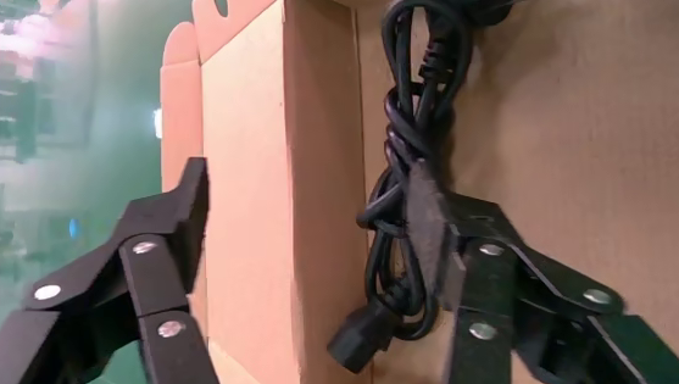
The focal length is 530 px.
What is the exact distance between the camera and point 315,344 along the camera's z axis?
0.988 feet

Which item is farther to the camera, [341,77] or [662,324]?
[341,77]

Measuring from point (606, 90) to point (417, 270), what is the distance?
122 mm

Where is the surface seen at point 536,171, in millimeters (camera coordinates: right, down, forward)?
(90, -10, 256)

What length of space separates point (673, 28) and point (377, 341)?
194mm

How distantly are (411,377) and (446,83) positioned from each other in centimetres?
16.2

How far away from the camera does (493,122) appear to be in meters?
0.269

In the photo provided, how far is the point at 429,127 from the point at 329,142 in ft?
0.209

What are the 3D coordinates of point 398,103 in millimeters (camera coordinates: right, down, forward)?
(29, -46, 279)

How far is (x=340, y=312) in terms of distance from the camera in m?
0.311

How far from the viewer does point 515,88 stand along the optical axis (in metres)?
0.261

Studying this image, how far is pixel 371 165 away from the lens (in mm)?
325

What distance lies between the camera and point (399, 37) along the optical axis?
269mm

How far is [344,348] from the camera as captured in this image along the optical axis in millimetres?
289

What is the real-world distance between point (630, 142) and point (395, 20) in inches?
4.55

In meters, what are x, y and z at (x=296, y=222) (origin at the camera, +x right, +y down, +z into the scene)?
(-0.025, 0.017, 0.299)

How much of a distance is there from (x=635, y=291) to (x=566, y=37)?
0.112 metres

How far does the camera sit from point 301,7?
0.992ft

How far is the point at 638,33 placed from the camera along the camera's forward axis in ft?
0.743
